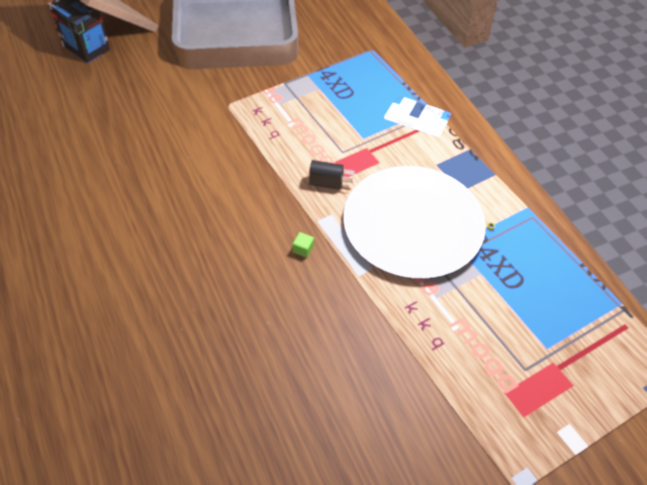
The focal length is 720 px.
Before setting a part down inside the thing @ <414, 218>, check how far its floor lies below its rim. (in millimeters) 11 millimetres
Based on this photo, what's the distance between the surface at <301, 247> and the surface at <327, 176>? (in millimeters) 113 millimetres
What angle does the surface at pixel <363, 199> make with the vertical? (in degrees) 70°
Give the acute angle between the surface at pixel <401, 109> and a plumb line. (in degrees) 90°
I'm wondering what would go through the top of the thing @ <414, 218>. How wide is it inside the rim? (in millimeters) 179 millimetres
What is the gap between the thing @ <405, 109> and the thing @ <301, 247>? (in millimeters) 255 millimetres
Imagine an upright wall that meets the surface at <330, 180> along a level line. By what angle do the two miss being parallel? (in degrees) 2°
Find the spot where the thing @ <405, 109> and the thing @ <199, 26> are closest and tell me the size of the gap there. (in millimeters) 177 millimetres
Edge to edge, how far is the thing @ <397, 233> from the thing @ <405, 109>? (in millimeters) 80 millimetres
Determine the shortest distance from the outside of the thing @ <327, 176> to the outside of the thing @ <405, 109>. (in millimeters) 138 millimetres
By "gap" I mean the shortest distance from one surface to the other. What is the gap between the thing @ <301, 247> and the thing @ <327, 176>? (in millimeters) 89 millimetres
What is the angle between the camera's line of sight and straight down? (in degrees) 36°
